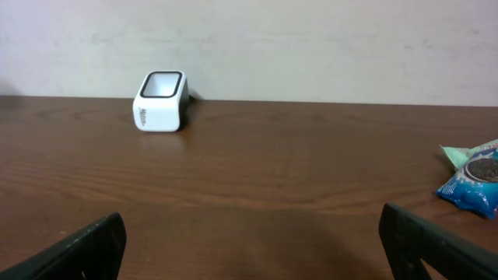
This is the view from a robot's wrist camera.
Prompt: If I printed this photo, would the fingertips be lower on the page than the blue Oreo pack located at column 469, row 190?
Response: yes

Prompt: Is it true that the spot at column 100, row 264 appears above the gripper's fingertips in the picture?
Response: no

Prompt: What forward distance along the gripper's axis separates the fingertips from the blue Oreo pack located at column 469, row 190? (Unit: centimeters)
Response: 18.6 centimeters

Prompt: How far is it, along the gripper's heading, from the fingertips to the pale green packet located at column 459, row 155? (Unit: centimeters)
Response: 26.0 centimeters

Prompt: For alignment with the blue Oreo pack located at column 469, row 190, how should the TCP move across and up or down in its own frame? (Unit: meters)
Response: right by 0.276 meters / down by 0.116 meters

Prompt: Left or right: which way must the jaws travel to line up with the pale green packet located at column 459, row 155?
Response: right

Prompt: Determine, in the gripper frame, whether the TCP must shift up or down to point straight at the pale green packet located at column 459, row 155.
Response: down

